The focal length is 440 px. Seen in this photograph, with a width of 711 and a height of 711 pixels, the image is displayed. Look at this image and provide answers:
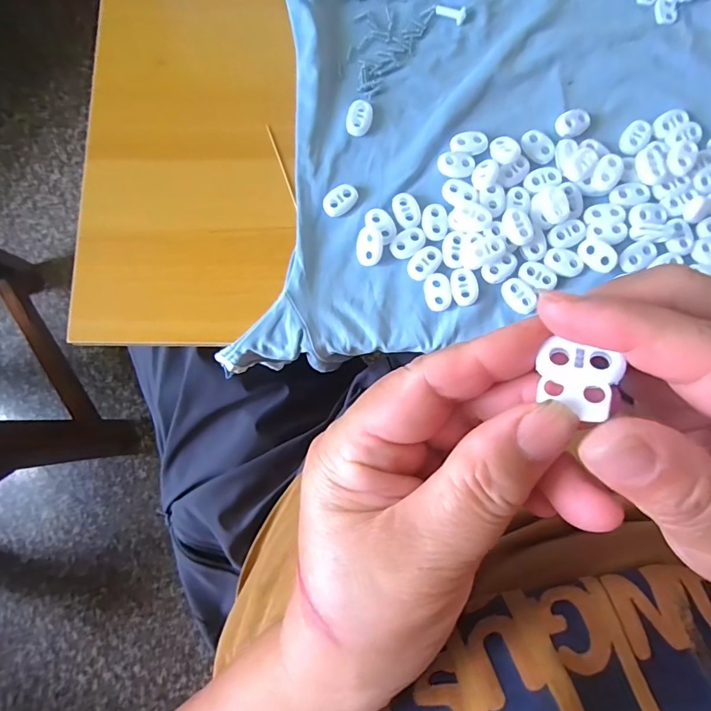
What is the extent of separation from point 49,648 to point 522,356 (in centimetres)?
98.9

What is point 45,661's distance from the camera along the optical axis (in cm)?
75.3

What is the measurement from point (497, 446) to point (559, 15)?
0.31 metres

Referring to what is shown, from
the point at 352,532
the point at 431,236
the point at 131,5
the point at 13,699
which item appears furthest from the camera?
the point at 13,699

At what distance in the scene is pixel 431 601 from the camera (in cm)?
11.9

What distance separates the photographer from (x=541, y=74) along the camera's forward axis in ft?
0.92

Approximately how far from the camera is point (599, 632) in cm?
14.9

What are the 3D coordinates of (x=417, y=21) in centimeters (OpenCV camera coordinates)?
(4.1, -21.8, 28.7)

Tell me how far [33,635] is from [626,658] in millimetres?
967

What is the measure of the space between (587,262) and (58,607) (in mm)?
965

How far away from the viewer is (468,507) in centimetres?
11.9

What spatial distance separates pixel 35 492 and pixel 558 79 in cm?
98.0

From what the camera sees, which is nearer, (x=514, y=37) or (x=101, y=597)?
(x=514, y=37)

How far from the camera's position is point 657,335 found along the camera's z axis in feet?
0.36

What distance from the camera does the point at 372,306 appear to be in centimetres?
26.0

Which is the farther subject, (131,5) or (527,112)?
(131,5)

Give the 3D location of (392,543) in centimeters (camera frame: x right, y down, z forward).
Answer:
(1.0, 5.3, 12.3)

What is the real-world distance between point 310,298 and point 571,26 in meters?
0.24

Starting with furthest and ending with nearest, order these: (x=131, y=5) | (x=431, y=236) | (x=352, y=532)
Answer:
1. (x=131, y=5)
2. (x=431, y=236)
3. (x=352, y=532)

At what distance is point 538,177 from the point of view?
0.27m

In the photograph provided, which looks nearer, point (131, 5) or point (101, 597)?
point (131, 5)

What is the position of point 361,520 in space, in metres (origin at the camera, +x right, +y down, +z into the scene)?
(0.002, 0.047, 0.126)

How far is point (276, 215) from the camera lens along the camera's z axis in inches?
10.87
